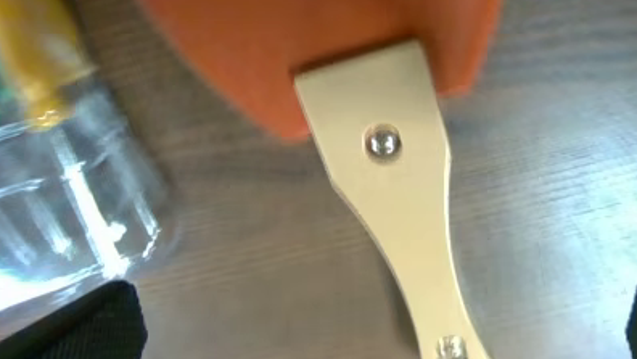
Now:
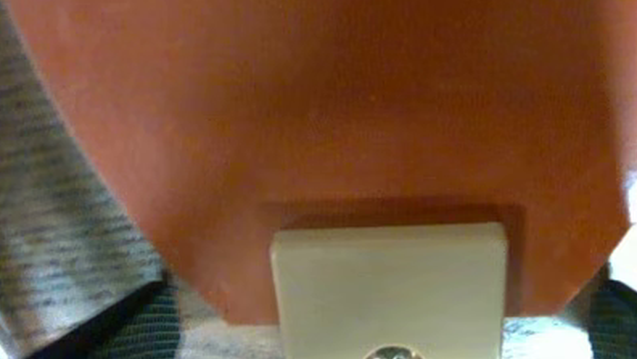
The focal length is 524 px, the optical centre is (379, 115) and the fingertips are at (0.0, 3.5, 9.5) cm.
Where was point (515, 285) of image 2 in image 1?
[438, 74]
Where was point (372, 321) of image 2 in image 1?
[361, 104]
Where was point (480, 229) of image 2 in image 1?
[406, 45]
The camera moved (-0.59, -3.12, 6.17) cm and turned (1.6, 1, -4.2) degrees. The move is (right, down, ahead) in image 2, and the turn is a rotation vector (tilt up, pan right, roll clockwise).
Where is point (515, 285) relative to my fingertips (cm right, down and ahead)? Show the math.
In image 1: (438, 74)
Lens distortion: small
Corrected for the turn = (438, 74) rotated by (-1.6, -1, 4.2) degrees = (431, 93)
Parallax in y = 93 - 285 = -192 px
Pixels from centre = 93 - 115 = -22 px
Depth = (focal length * move down - pixels from centre * move ahead) / parallax = (524 * (-3.12) - (-22) * 6.17) / (-192) = (-1634.88 - (-135.74)) / (-192) = -1499.14 / (-192) = 7.8 cm
Right of the camera = (x - centre x) * depth / focal length = (515 - 379) * 7.8 / 524 = 2.0 cm
Down from the camera = (y - centre y) * depth / focal length = (285 - 115) * 7.8 / 524 = 2.5 cm
Offset = (right, down, depth) - fingertips = (2.0, 2.5, 7.8) - (0.0, 3.5, 9.5) = (2.0, -1.0, -1.7) cm
Between the fingers? maybe
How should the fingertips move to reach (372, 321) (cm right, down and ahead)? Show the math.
In image 1: (361, 104)
Lens distortion: small
Corrected for the turn = (361, 104) rotated by (-1.6, -1, 4.2) degrees = (352, 117)
Parallax in y = 117 - 321 = -204 px
Pixels from centre = 117 - 115 = 2 px
Depth = (focal length * move down - pixels from centre * move ahead) / parallax = (524 * (-3.12) - 2 * 6.17) / (-204) = (-1634.88 - 12.34) / (-204) = -1647.22 / (-204) = 8.1 cm
Right of the camera = (x - centre x) * depth / focal length = (372 - 379) * 8.1 / 524 = -0.1 cm
Down from the camera = (y - centre y) * depth / focal length = (321 - 115) * 8.1 / 524 = 3.2 cm
Offset = (right, down, depth) - fingertips = (-0.1, 3.2, 8.1) - (0.0, 3.5, 9.5) = (-0.1, -0.3, -1.4) cm
Between the fingers? yes
